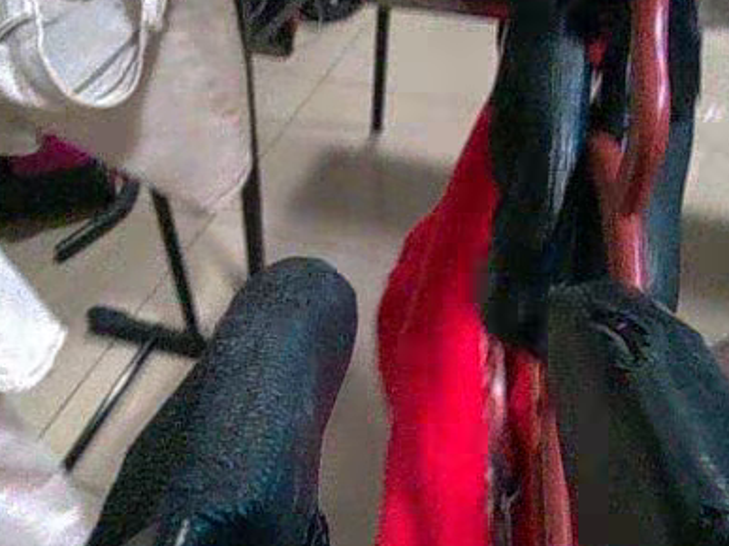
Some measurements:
Work out how far pixel (249, 413) is from the camera's viewpoint.
(A) 0.03 meters
(B) 0.07 meters
(B)
How far off is pixel (664, 377) from whoever took this picture?
(A) 0.07 meters
(B) 0.31 meters
(C) 0.15 meters
(A)
Tell me whether pixel (251, 492) is closer to the camera than pixel (91, 21).
(A) No
(B) Yes
(B)
Is the distance from the camera to pixel (259, 324) smaller than the distance from the camera to pixel (57, 541)?
(A) No
(B) Yes
(B)
Find the distance between pixel (311, 386) and the camera.
(A) 0.08 meters
(B) 0.05 meters
(C) 0.03 meters
(D) 0.12 meters
(A)
Estimate the true distance between pixel (249, 413) and pixel (664, 377).
(A) 0.08 meters
(B) 0.04 meters
(B)
